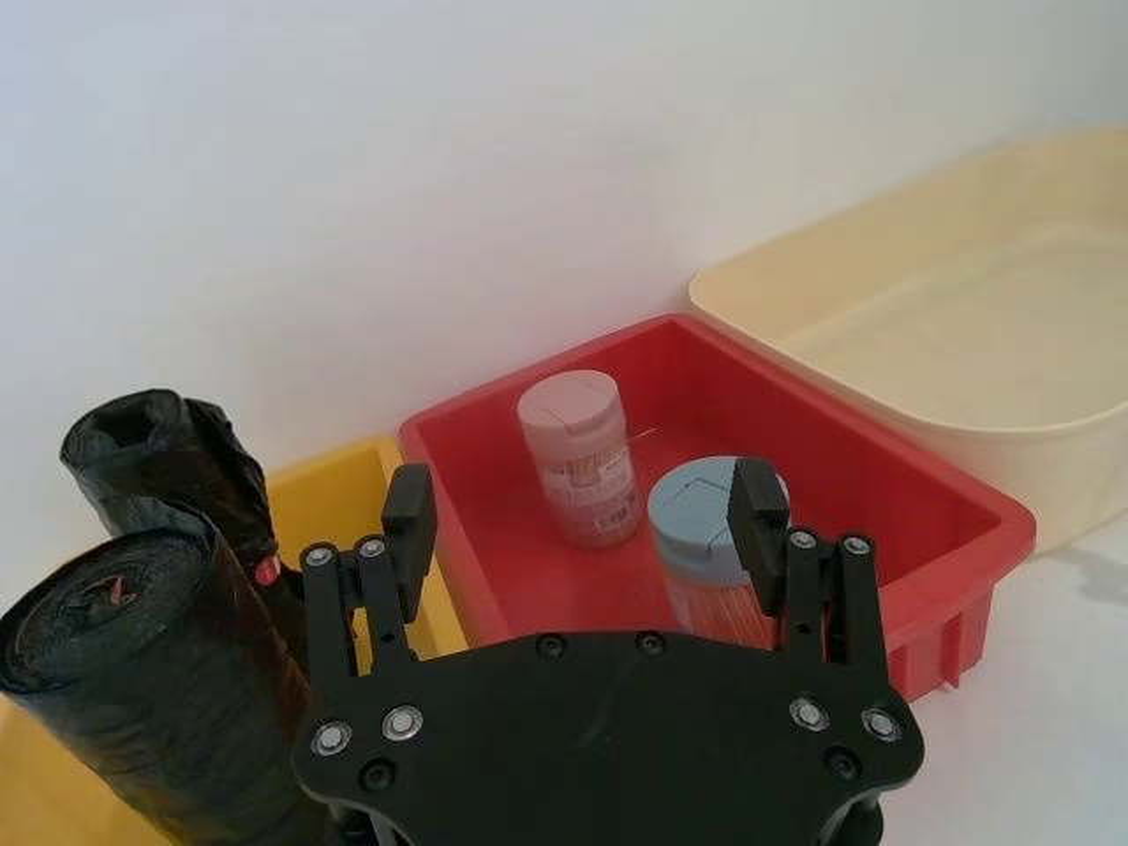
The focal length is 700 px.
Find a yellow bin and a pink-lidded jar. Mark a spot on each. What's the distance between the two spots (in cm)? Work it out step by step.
Yellow bin: at (326, 497), depth ≈ 37.7 cm
Pink-lidded jar: at (573, 422), depth ≈ 32.7 cm
Gap in the image plane ≈ 13.9 cm
Depth gap = 37.7 − 32.7 = 5.0 cm
Distance = √(gap in the image plane² + depth gap²) = √(13.9² + 5.0²) = 14.8 cm
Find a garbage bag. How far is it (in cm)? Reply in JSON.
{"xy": [147, 653], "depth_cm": 13.4}
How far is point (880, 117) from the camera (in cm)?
46.8
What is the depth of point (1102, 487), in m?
0.289
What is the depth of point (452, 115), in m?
0.351
